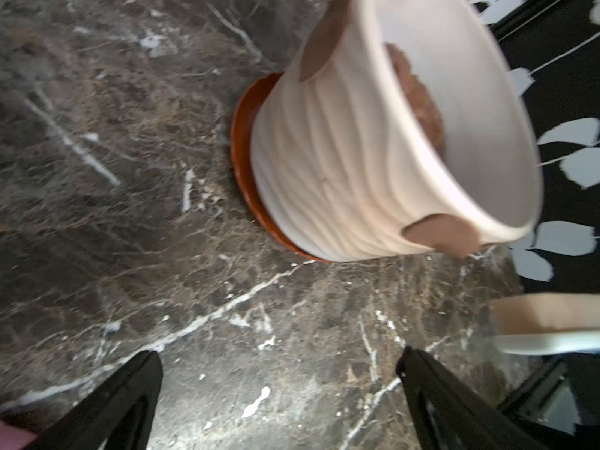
In the pointing direction, the distance still to close between the jaws and the orange-brown saucer at x=242, y=129 is 207 mm.
Aligning the claw with the orange-brown saucer at x=242, y=129 in the gripper's frame takes 39 mm left and 47 mm up.
